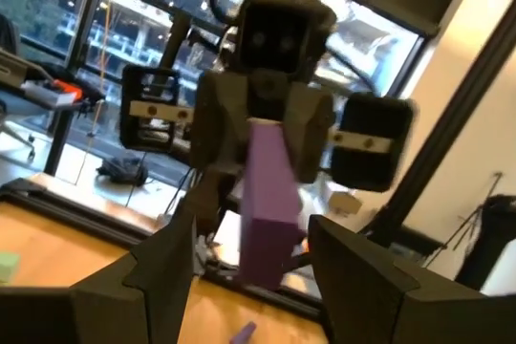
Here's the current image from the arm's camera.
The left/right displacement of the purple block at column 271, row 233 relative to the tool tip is 0.3 centimeters right.
